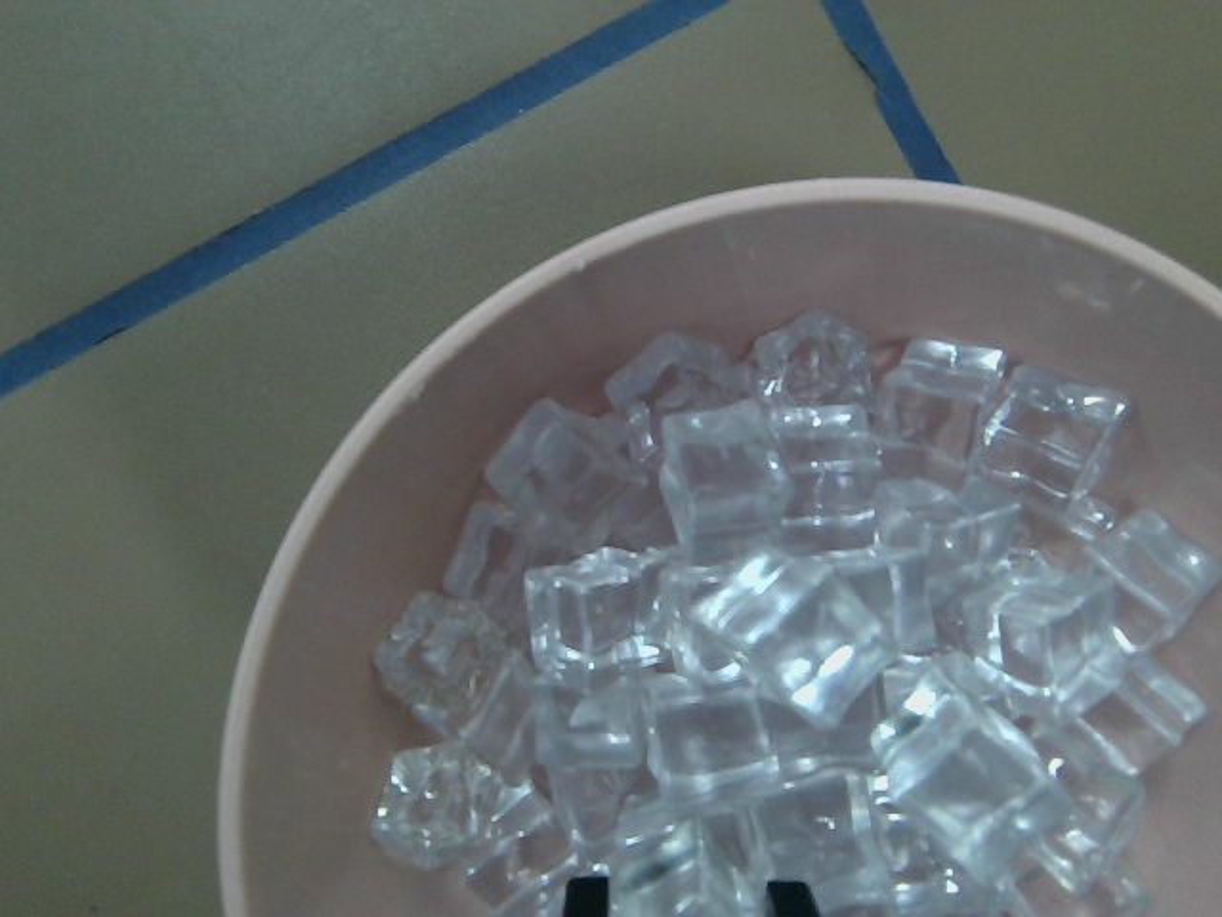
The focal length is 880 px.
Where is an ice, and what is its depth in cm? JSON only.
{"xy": [1165, 574], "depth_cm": 18.2}
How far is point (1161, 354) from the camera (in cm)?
15.5
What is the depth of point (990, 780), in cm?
15.1
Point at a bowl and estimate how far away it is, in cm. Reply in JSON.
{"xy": [927, 258], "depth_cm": 15.7}
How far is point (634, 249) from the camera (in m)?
0.138
